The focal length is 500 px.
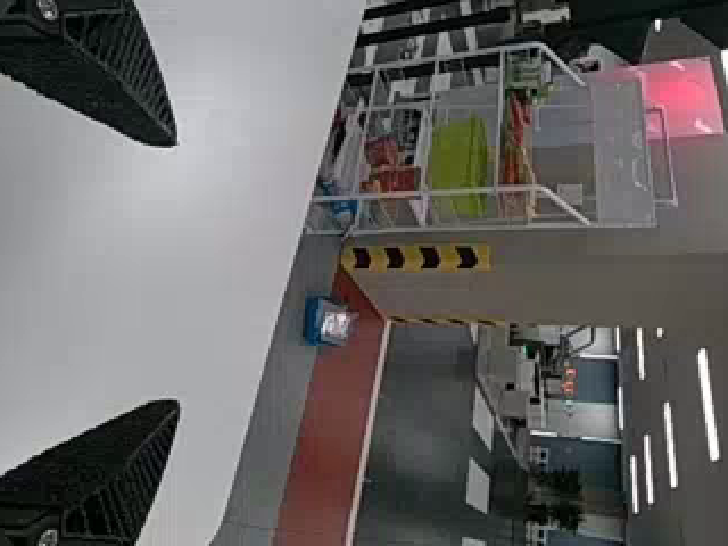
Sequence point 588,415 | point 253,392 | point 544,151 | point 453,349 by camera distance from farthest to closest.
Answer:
point 588,415 → point 453,349 → point 544,151 → point 253,392

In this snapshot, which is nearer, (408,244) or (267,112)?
(267,112)

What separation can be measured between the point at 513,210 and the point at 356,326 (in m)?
1.369

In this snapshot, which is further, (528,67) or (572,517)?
(572,517)

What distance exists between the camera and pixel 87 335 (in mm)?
387

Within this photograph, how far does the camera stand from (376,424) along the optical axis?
10.929ft

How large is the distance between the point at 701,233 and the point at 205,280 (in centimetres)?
225.4

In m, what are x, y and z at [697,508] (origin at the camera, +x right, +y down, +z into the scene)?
(4.121, 2.913, 5.954)

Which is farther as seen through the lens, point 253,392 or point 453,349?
point 453,349

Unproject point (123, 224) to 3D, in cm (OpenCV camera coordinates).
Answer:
(-20.2, -4.1, 41.9)

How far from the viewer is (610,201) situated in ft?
5.934

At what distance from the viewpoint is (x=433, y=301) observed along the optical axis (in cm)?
293.0

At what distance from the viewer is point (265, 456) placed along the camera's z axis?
6.747 ft

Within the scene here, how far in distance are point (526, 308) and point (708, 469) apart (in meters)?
4.540

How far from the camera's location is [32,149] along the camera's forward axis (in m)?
0.348

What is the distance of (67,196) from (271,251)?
0.276 metres

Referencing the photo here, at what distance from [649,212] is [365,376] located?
193.4cm

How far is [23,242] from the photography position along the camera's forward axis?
342mm

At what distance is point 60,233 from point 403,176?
67.65 inches

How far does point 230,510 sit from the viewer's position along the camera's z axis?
184.6 cm

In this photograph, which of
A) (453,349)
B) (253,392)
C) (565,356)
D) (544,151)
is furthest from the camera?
(565,356)

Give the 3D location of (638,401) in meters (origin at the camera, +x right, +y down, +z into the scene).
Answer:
(5.499, 2.579, 9.712)

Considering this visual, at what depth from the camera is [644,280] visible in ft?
7.535
